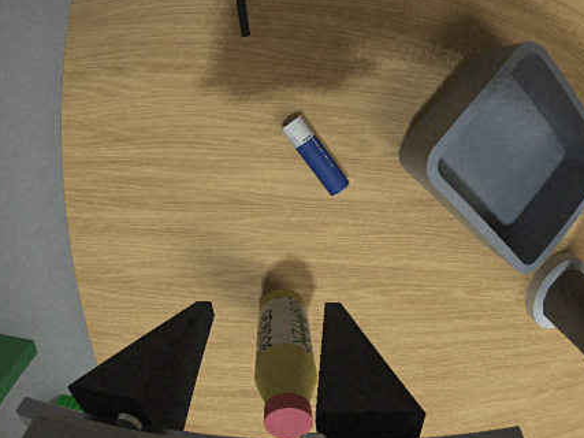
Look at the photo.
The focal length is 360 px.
The distance separating the bottle located at <285, 364> from the fingertips is 134 mm.
Right now, the bin located at <510, 153> is 284 mm from the gripper tips.
In the end effector's own frame, reaching the battery located at <315, 155> takes a move of 4 mm right, 4 mm up and 179 mm forward.
Distance from the fingertips to the surface at <289, 241>: 200 mm.
